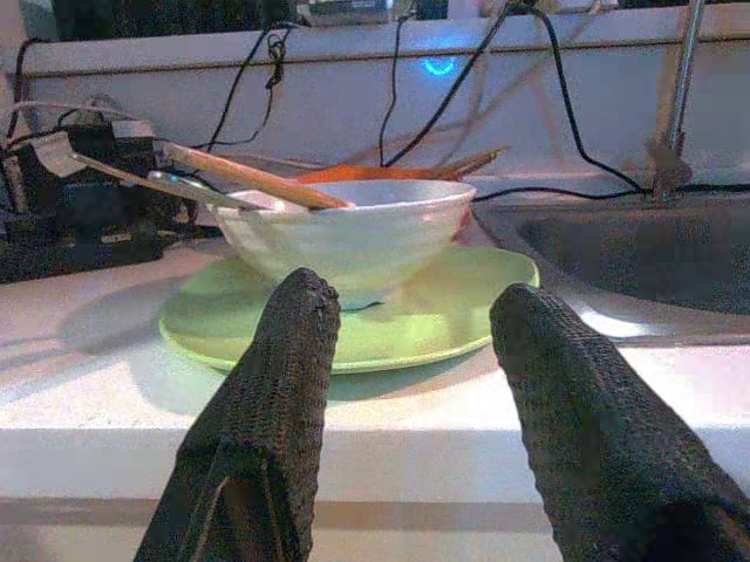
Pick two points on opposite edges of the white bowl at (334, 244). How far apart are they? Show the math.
Physical size ≈ 12.0 cm
Edge pixels: (231, 244), (448, 244)
Apparent size = 448 − 231 = 217 px
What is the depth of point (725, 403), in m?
0.191
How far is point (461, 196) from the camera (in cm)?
25.7
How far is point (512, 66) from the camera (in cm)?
60.8
